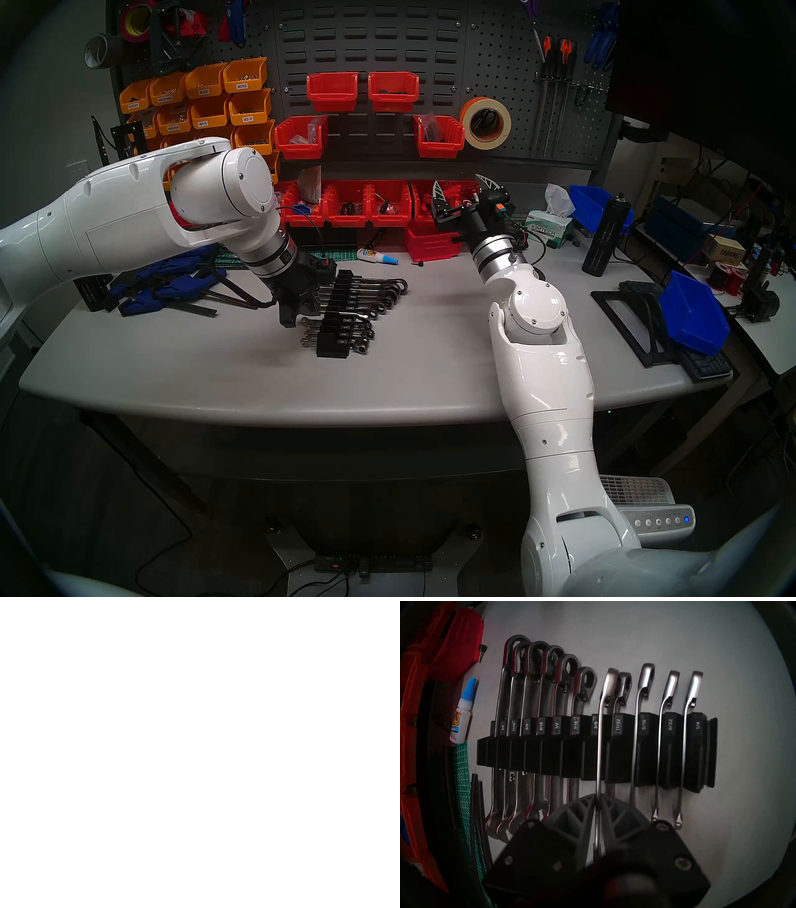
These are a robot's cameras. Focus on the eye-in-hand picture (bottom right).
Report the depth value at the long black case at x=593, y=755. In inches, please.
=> 4.6 in
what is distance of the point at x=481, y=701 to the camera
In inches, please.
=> 8.2 in
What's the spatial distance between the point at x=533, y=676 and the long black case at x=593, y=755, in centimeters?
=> 10.9 cm
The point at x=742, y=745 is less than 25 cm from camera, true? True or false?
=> True
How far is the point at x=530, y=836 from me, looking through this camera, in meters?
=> 0.068 m
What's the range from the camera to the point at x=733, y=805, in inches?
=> 4.1 in
